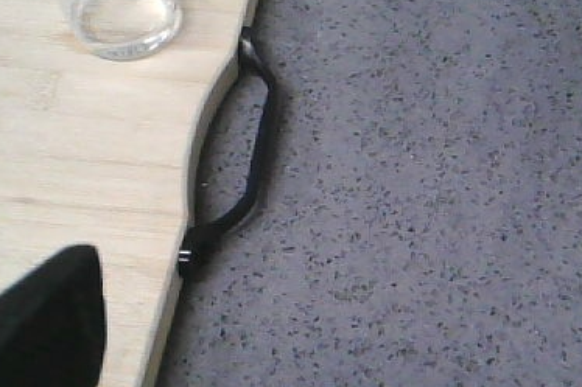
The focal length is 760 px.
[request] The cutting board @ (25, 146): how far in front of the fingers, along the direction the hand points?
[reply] 6.6 inches
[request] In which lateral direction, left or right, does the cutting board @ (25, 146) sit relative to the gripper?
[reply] left
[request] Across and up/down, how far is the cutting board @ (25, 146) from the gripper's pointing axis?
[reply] 5.2 inches left and 2.0 inches down
